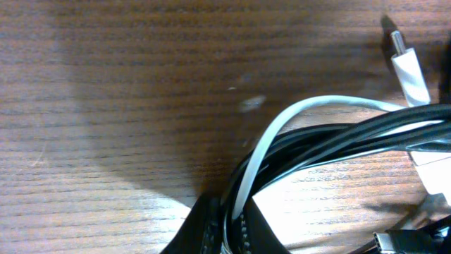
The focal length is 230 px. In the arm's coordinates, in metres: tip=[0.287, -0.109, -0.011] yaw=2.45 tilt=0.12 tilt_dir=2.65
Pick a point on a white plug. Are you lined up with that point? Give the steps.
White plug: pixel (433, 162)
Where the gripper would land: (225, 208)
Error right in the image ≈ 0.085 m
Error up in the image ≈ 0.020 m
Image right, in the arm's axes = (cos(yaw), sin(yaw)) = (cos(2.45), sin(2.45)) = (-0.770, 0.638)
Image up, in the arm's axes = (-sin(yaw), cos(yaw)) = (-0.638, -0.770)
Move = error right · image right + error up · image up = 0.085 · (-0.770, 0.638) + 0.020 · (-0.638, -0.770) = (-0.078, 0.039) m
New position = tip + move = (0.287, -0.109) + (-0.078, 0.039) = (0.209, -0.070) m
Length of the move = √((-0.078)² + 0.039²) = 0.087 m
Lined up (within 0.02 m)? 0.087 ≥ 0.02, so no
